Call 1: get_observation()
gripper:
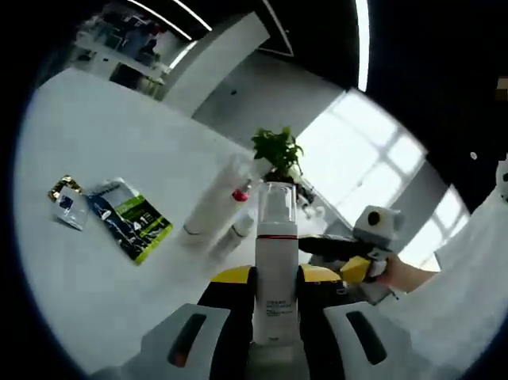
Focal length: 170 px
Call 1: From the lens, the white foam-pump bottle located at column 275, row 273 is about 10.0 centimeters away.
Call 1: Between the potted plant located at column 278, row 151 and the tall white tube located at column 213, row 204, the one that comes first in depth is the tall white tube.
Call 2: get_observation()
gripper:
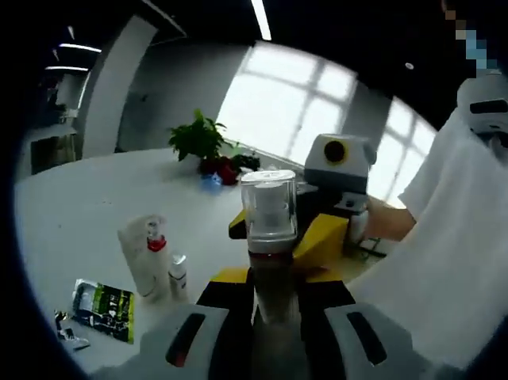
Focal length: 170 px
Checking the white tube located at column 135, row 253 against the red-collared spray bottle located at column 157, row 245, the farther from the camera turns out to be the red-collared spray bottle.
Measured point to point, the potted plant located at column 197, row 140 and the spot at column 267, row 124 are 150.9 centimeters apart.
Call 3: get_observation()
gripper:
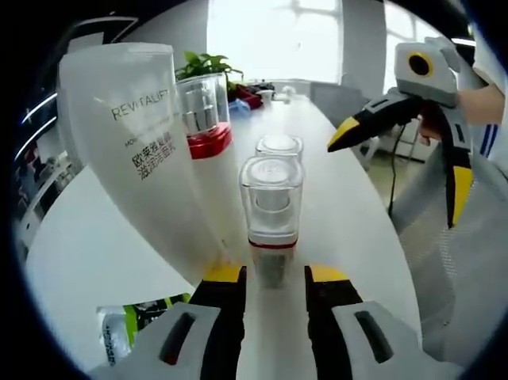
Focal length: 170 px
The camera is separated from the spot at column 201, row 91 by 7.9 centimeters.
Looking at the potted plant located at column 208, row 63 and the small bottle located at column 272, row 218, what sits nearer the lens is the small bottle.
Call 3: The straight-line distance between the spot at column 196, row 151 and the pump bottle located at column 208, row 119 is 2.1 centimeters.
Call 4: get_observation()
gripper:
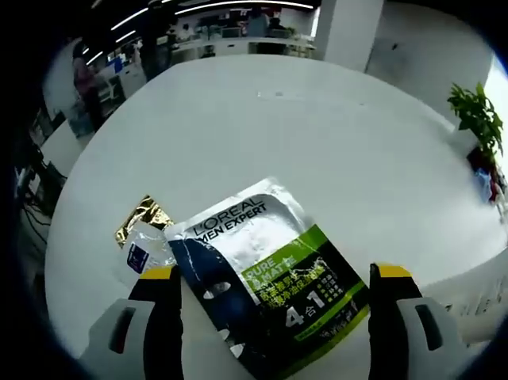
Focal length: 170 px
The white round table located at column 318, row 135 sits 21.8 centimeters from the camera.
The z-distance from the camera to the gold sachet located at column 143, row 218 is 13.1 centimeters.
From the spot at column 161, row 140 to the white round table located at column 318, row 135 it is 22.6 centimeters.
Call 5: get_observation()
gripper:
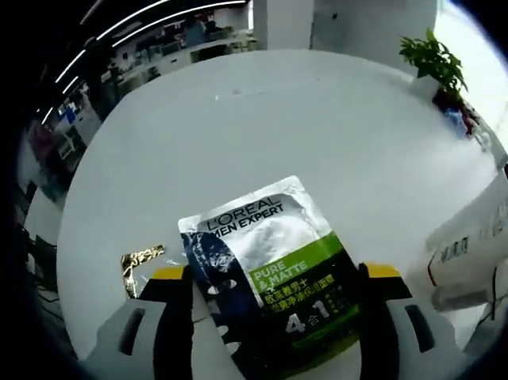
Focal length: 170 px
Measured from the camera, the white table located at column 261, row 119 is 21.9 centimeters away.
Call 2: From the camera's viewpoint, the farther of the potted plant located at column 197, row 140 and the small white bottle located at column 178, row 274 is the potted plant.
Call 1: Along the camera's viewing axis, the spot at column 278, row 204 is 11.9 centimeters out.
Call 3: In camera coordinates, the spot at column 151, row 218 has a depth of 5.1 centimeters.
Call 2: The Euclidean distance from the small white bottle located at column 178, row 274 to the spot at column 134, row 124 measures 333.9 centimeters.
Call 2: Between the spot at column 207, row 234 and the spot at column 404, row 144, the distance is 279.4 centimeters.
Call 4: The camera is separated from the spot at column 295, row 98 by 28.4 centimeters.
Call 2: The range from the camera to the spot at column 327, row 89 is 188.8 centimeters.
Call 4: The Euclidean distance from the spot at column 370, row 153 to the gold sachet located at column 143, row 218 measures 29.6 centimeters.
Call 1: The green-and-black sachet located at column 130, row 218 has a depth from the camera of 20.0 centimeters.
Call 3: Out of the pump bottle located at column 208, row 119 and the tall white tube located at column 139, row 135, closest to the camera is the tall white tube.
